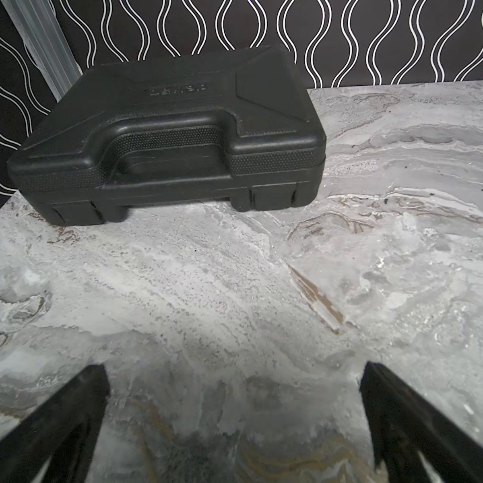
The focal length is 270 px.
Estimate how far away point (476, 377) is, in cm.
13.8
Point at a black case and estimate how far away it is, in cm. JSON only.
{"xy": [198, 126], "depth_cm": 21.0}
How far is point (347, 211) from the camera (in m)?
0.22
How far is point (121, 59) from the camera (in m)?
0.40
